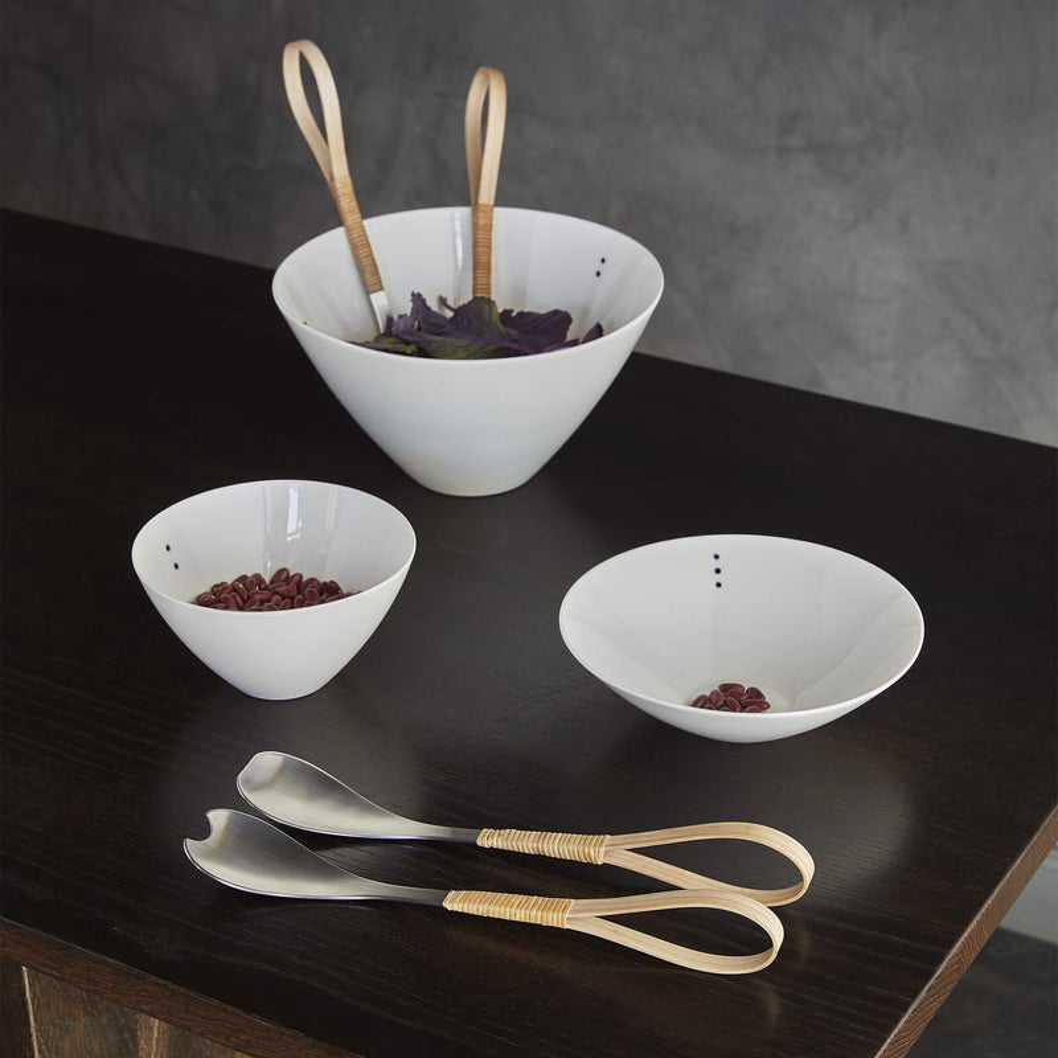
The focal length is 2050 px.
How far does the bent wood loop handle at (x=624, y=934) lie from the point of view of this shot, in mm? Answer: 920
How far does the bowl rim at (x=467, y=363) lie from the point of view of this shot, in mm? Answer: 1159
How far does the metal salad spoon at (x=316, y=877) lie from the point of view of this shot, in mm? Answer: 960
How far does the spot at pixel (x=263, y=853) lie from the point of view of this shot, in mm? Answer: 968
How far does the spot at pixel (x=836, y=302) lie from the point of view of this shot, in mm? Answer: 1543
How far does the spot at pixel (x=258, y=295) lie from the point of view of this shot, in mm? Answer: 1600
